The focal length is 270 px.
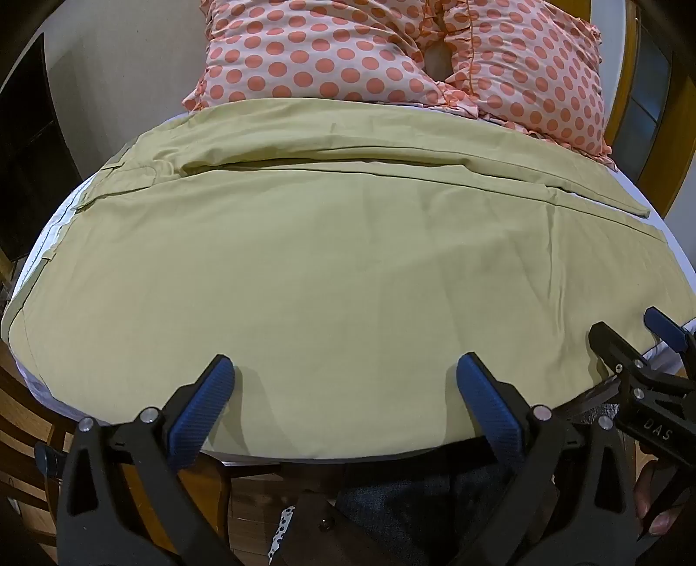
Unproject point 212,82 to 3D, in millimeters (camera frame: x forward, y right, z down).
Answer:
(303, -223, -332)

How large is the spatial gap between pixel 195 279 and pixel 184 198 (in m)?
0.10

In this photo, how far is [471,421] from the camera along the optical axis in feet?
0.31

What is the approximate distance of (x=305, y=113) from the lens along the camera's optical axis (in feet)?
1.02

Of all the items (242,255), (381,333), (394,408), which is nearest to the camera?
(394,408)

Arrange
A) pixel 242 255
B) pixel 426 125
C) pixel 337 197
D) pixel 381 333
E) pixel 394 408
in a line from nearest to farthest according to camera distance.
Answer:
pixel 394 408, pixel 381 333, pixel 242 255, pixel 337 197, pixel 426 125

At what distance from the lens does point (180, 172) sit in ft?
0.68

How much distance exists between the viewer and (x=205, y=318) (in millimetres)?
127

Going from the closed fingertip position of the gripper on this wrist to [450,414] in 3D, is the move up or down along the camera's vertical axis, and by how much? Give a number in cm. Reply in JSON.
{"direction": "down", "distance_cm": 2.1}

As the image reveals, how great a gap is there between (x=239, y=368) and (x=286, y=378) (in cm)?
2.3

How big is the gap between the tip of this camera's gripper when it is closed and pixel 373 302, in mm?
29

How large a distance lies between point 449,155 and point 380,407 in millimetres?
227

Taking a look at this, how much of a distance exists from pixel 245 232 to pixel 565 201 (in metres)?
0.31

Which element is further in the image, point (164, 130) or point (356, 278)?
point (164, 130)

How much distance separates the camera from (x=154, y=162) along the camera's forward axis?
219 mm

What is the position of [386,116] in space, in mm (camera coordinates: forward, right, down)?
(297, 52, -220)

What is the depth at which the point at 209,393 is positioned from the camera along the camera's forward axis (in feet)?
0.27

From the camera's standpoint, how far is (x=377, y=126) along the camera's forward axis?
0.28m

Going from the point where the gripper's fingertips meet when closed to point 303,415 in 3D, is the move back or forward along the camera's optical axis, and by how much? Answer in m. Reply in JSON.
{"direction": "back", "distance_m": 0.031}

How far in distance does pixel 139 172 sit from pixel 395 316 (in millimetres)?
310

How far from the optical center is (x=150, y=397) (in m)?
0.10

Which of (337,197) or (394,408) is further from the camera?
(337,197)

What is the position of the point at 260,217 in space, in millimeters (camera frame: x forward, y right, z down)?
(177, -61, -47)

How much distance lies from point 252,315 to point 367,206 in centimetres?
10.8

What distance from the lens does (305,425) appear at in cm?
9.7

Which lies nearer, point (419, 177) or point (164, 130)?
point (419, 177)

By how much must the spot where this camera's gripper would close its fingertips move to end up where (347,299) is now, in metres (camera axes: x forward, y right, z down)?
(0.004, 0.000, -0.027)
